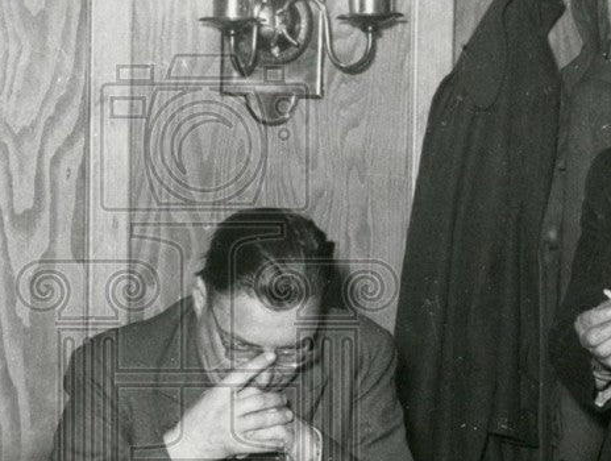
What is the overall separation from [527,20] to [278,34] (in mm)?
585

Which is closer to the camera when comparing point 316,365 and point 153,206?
point 316,365

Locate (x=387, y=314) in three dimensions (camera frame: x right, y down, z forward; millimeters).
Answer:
(201, 205, 3565)

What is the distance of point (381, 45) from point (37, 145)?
88 cm

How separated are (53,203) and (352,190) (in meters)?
0.74

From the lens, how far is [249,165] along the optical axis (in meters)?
3.54

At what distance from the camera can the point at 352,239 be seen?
3.59 metres

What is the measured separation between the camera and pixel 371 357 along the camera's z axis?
275cm

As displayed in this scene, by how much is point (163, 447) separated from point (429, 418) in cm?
104

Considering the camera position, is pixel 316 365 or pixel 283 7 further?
pixel 283 7

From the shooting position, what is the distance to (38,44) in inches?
132

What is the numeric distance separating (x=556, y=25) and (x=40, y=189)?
1.34 metres

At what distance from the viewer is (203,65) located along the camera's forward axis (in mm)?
3485

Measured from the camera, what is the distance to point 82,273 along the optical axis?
3401 mm

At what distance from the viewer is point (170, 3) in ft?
11.3

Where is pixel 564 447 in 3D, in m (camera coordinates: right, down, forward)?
(0.60, 0.51, 3.42)

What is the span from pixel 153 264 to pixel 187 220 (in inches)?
5.3

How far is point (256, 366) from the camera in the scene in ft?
8.02

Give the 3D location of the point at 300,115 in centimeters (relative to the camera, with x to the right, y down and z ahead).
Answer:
(-1, -28, 356)

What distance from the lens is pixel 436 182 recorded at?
3.37 m
